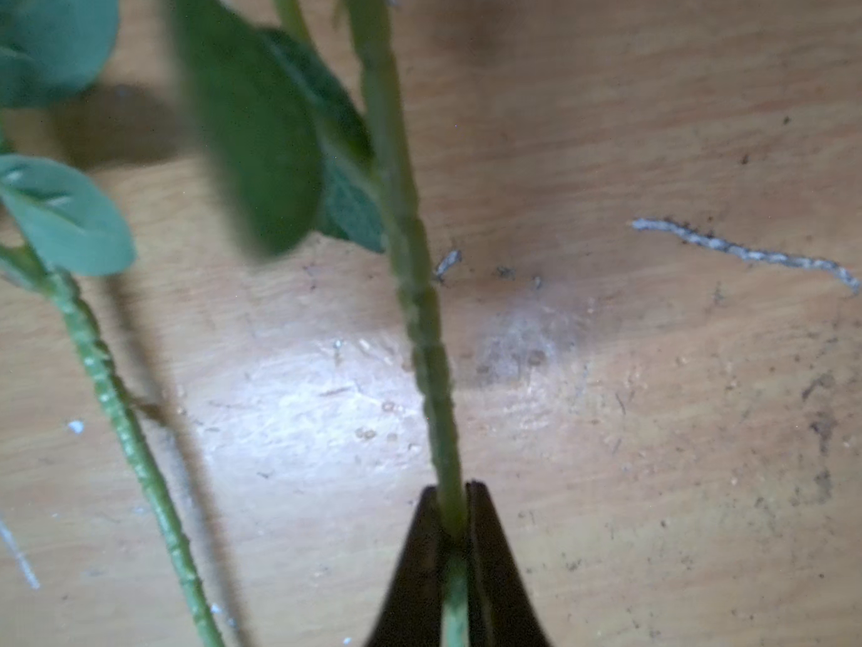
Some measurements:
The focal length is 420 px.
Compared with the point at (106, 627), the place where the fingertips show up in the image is higher.
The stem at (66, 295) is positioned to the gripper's left.
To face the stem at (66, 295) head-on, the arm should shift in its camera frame up.
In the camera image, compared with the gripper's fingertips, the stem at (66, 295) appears higher.
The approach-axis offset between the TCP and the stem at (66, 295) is 17mm.
